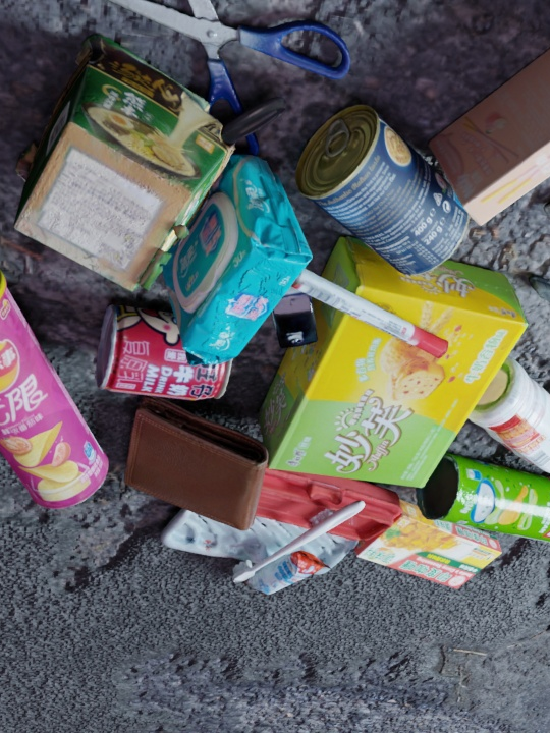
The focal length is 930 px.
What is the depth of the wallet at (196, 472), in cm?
81.2
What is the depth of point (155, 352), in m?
0.695
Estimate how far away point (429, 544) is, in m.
1.009
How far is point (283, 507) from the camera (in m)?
0.909
